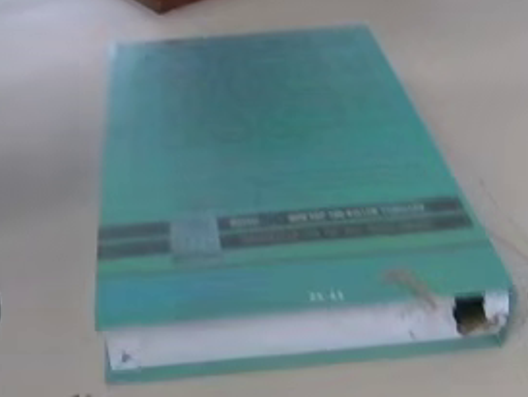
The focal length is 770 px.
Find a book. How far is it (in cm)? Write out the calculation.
Pixel: (287, 219)
Opposite edges: (101, 215), (456, 183)
Size in the image = sqrt((456 - 101)^2 + (215 - 183)^2) = 356 px
Physical size ≈ 16.8 cm
Distance from the camera = focal length * physical size / size in the image = 770 * 16.8 / 356 = 36.3 cm
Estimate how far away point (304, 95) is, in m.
0.435
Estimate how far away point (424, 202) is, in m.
0.354
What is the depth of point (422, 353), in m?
0.307
